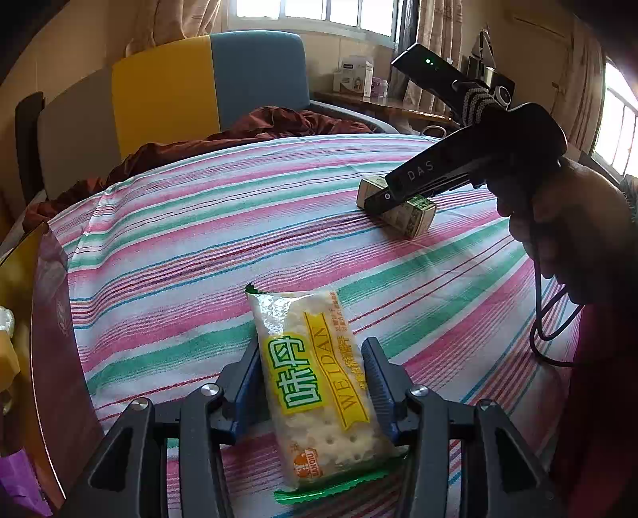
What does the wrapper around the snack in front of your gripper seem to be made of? It seems to be made of thin, partly clear plastic.
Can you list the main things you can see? I can see a packaged snack, a small box, a striped cloth, a dark brown blanket, a chair back with yellow and blue panels, curtains, windows, a hand holding a black device, and black gripper jaws.
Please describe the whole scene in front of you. A packet of crackers lies on a colourful striped cloth between two black gripper jaws, with a small box farther back. On the right, a person's hand holds a black gripper-like device with a cable. Behind the cloth are a dark brown blanket, a padded seat back with yellow and blue sections, and bright windows with curtains.
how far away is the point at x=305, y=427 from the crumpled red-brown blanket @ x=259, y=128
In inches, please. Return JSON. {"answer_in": 22.4}
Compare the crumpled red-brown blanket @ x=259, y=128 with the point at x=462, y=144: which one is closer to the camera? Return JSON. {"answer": "point at x=462, y=144"}
